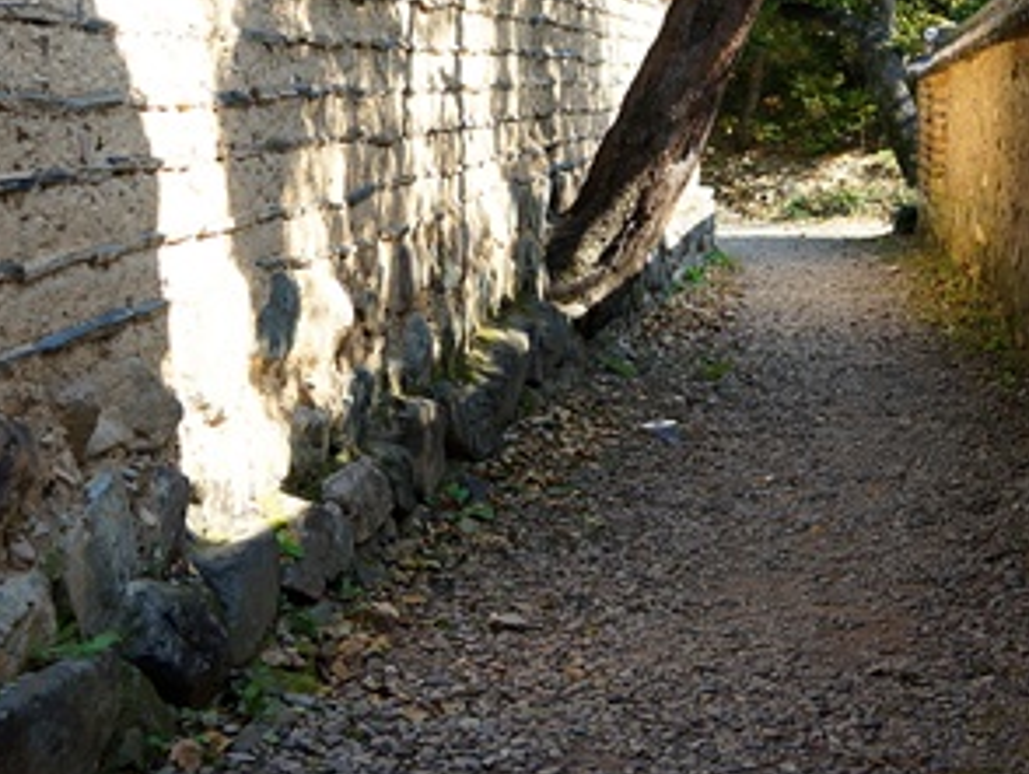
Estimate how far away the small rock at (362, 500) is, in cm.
507.0
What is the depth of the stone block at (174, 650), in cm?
364.3
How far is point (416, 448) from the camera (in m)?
5.762
